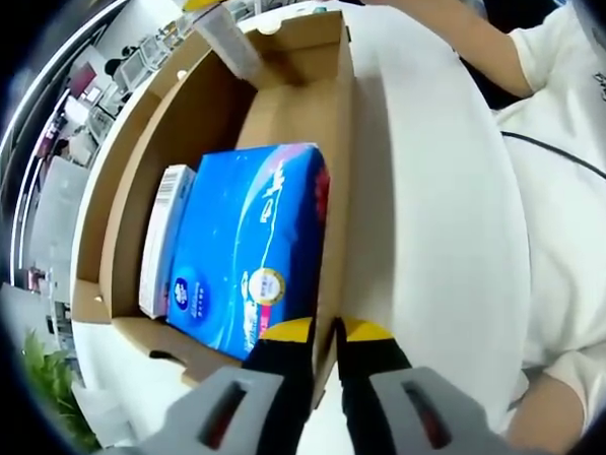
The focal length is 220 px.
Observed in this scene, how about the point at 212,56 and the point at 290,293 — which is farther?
the point at 212,56

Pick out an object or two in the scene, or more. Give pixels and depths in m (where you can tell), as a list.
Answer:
- big blue soft pack (249, 249): 0.111 m
- small white packet (162, 239): 0.131 m
- open shoe box (286, 89): 0.221 m
- white table (439, 232): 0.137 m
- white shirt (576, 182)

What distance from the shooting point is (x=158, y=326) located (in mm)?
114

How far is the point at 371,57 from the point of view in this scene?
20.7cm

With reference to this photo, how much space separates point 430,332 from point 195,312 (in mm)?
159

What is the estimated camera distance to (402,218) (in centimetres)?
14.8

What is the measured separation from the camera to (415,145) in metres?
0.16

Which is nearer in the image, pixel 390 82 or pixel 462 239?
pixel 462 239

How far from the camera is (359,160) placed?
171 millimetres

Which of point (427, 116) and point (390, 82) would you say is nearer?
point (427, 116)

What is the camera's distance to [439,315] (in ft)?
0.40

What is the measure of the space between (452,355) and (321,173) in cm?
16.3

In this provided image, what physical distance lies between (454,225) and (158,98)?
42.7cm

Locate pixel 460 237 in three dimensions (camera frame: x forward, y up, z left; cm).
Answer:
(13.0, -0.8, -11.8)

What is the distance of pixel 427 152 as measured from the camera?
154mm

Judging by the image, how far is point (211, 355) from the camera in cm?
9.7

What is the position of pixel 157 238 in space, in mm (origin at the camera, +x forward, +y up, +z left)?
(132, -8, 107)

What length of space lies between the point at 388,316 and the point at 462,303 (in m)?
0.06
